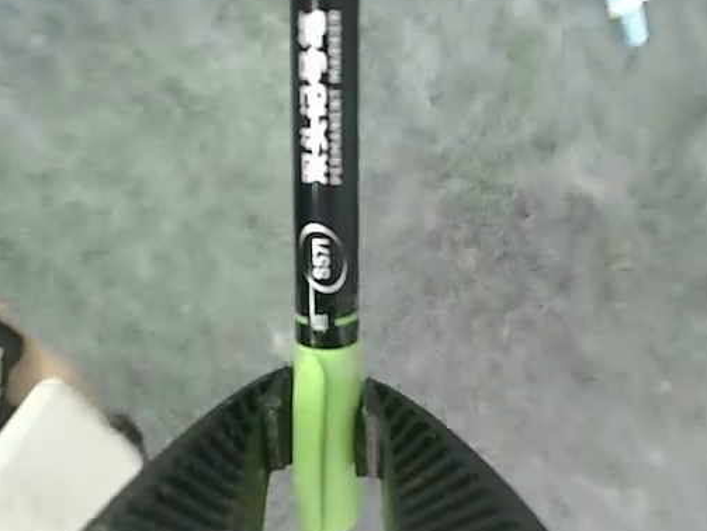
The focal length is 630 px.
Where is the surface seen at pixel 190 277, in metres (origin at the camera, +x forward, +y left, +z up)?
(0.199, 0.051, -0.004)

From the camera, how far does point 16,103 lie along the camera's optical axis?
0.181 metres

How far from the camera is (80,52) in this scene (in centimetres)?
17.7

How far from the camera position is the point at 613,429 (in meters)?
0.232

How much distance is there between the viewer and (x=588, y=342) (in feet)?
0.713

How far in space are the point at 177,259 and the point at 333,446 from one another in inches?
3.80

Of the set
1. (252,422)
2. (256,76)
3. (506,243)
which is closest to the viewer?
(252,422)

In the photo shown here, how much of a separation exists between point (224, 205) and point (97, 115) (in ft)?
0.137

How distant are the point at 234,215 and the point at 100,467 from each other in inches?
3.37

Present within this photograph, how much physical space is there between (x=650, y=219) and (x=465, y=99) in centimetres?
7.3

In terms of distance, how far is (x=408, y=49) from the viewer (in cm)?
18.0

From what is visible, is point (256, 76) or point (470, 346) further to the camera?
point (470, 346)

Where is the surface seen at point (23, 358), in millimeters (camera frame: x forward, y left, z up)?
(206, 106, -30)

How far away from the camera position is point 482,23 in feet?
0.586

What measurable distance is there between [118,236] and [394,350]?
0.310 feet

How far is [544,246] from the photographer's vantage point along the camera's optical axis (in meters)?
0.204

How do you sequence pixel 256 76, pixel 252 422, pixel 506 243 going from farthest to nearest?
pixel 506 243 → pixel 256 76 → pixel 252 422

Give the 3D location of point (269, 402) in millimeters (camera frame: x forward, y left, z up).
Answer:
(119, 16, -26)

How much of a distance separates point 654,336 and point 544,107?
9.2 centimetres

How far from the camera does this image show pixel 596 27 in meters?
0.181

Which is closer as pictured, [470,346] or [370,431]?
[370,431]

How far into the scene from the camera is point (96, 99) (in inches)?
7.13

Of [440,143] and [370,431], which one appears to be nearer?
[370,431]
